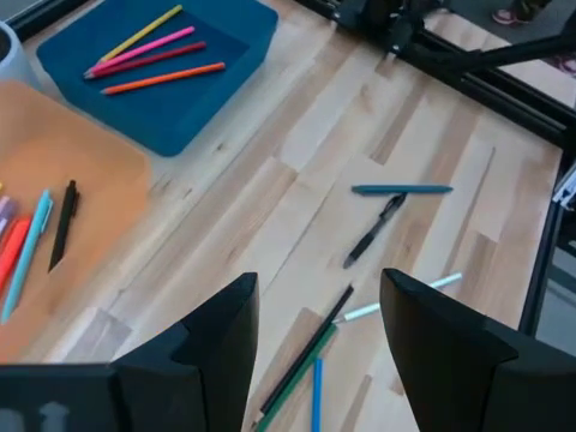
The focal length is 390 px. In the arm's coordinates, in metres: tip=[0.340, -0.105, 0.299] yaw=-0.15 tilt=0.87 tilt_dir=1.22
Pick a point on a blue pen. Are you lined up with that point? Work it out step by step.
Blue pen: at (45, 203)
Going straight down, the gripper lands at: (220, 387)
Offset right in the image ≈ -0.199 m
Offset up in the image ≈ 0.174 m
Image right, in the arm's axes = (cos(yaw), sin(yaw)) = (cos(-0.15), sin(-0.15)) = (0.989, -0.149)
Image up, in the arm's axes = (-sin(yaw), cos(yaw)) = (0.149, 0.989)
Move = offset right × image right + offset up × image up = -0.199 × (0.989, -0.149) + 0.174 × (0.149, 0.989) = (-0.171, 0.202) m
Target = tip + move = (0.340, -0.105) + (-0.171, 0.202) = (0.169, 0.097) m
Length of the move = √((-0.171)² + 0.202²) = 0.265 m
Lined up (within 0.02 m)? 0.265 ≥ 0.02, so no
